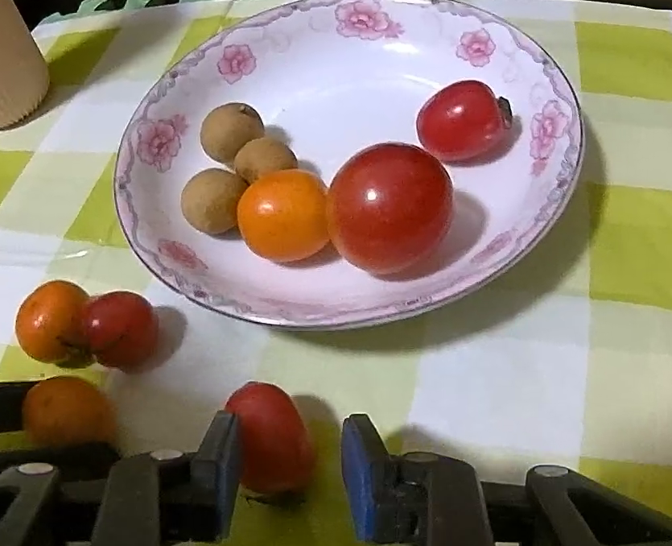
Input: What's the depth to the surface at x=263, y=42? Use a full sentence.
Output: Seen from the camera, the surface at x=263, y=42 lies at a depth of 0.274 metres.
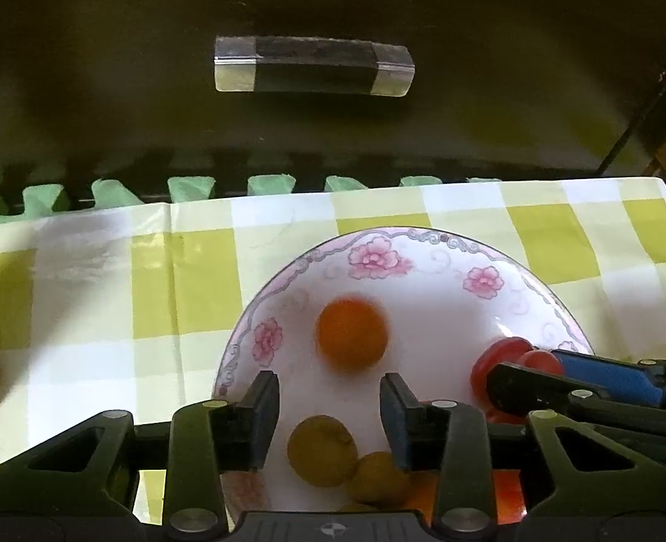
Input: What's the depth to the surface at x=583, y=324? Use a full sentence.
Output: Seen from the camera, the surface at x=583, y=324 lies at a depth of 0.247 metres.
